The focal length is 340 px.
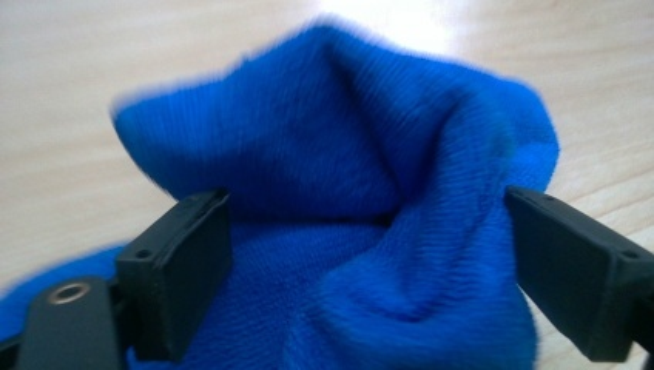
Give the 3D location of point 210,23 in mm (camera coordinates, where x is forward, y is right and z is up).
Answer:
(210, -74, 102)

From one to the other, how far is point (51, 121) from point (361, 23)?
180mm

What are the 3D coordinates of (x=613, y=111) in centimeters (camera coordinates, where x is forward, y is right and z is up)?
(17.3, 14.9, 3.8)

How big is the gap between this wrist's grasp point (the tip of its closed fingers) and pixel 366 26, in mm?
148

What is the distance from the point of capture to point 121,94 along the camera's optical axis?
6.76 inches

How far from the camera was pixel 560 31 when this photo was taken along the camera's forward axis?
21.6 centimetres

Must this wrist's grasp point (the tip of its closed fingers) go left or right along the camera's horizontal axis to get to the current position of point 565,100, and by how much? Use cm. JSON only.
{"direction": "right", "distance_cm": 11.7}

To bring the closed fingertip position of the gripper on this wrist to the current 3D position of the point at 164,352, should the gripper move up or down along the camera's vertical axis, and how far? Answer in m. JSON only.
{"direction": "down", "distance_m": 0.026}

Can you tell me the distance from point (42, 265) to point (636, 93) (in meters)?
0.290

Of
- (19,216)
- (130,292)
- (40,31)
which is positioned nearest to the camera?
(130,292)

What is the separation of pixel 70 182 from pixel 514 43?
0.250 meters

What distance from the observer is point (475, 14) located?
0.225 meters

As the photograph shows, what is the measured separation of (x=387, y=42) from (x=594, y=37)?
0.134m

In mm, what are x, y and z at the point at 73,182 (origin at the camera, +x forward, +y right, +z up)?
(140, -107, 1)

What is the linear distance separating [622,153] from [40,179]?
0.858 feet

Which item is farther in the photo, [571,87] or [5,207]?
[571,87]

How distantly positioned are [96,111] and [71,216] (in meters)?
0.061

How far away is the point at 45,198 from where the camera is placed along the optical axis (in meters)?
0.135

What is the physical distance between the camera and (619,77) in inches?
7.47

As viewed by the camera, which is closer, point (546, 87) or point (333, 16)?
point (546, 87)

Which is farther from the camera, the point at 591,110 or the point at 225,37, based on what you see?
the point at 225,37

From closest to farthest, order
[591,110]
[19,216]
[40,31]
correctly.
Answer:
[19,216] → [591,110] → [40,31]

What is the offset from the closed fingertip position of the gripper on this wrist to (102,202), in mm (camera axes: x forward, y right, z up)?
(21, -101, 0)

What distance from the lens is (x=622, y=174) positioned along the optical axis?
14.9 cm

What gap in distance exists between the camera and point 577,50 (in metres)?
0.204

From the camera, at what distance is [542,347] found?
99mm

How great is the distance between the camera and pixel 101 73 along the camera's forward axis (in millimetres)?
181
